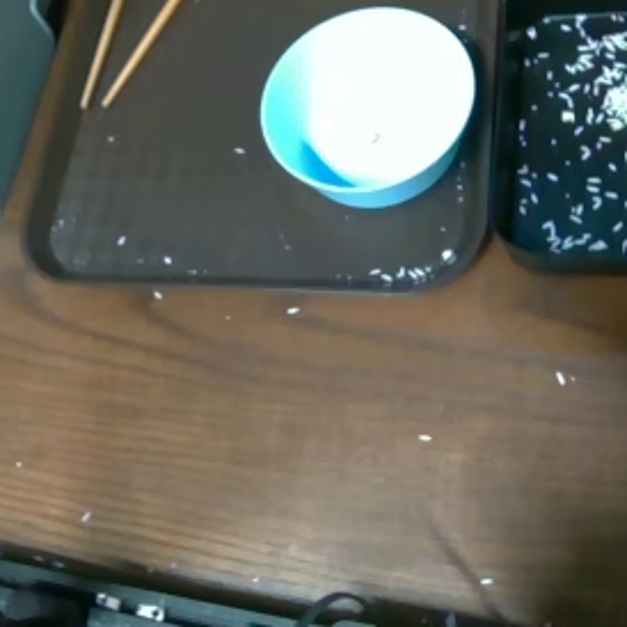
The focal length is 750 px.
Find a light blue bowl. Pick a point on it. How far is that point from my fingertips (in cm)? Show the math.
Where the fingertips would meet: pixel (302, 557), depth ≈ 9.5 cm
Light blue bowl: pixel (369, 85), depth ≈ 45.0 cm
Forward = object depth - fingertip depth = 45.0 - 9.5 = 35.5 cm
Right of the fingertips ≈ 4.0 cm
Down from the fingertips ≈ -15.5 cm
Straight-line distance = sqrt(forward^2 + right^2 + down^2) = sqrt(35.5^2 + 4.0^2 + (-15.5)^2) = 38.9 cm
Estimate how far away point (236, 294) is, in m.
0.444
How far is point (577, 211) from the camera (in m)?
0.400
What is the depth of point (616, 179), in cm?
39.9
